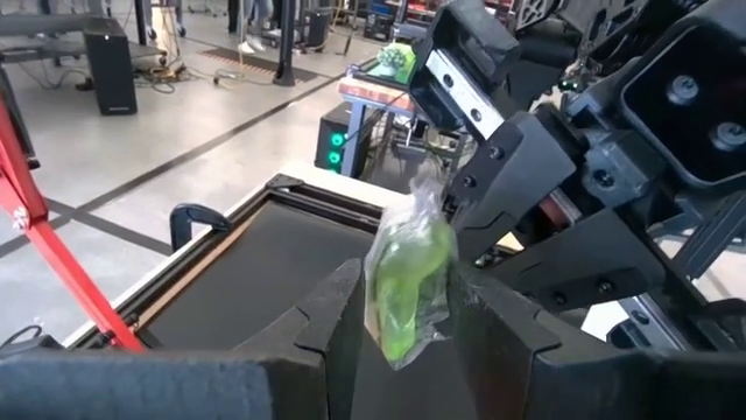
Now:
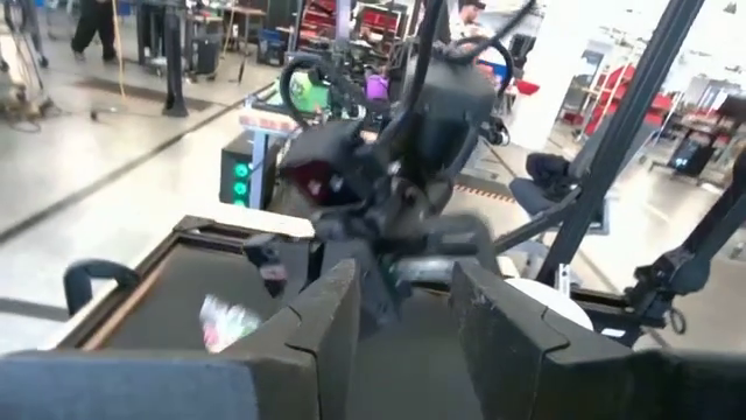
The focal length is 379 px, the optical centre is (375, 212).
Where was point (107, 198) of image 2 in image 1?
[220, 156]
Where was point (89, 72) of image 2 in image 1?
[216, 42]
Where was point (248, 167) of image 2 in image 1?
[344, 137]
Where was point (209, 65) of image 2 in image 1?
[318, 38]
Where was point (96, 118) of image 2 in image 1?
[218, 83]
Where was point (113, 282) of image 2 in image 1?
[209, 228]
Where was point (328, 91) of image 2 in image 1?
hidden
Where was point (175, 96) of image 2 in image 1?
[285, 66]
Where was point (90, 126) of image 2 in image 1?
[212, 90]
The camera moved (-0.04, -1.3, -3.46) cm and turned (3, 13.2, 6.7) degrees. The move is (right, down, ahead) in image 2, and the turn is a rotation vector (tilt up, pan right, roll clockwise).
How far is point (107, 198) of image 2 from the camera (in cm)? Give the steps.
Match in image 1: (220, 156)
Lens distortion: small
Without the rotation = (220, 156) rotated by (-3, -13.2, -6.7) degrees = (101, 196)
Parallax in x = 101 − 107 = -6 px, too small to triangulate
Depth by eye ≈ 240.4 cm
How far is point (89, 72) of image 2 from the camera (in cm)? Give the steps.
Match in image 1: (216, 42)
Lens distortion: small
Without the rotation = (216, 42) rotated by (-3, -13.2, -6.7) degrees = (84, 70)
Parallax in x = 84 − 89 = -5 px, too small to triangulate
Depth by eye ≈ 461.7 cm
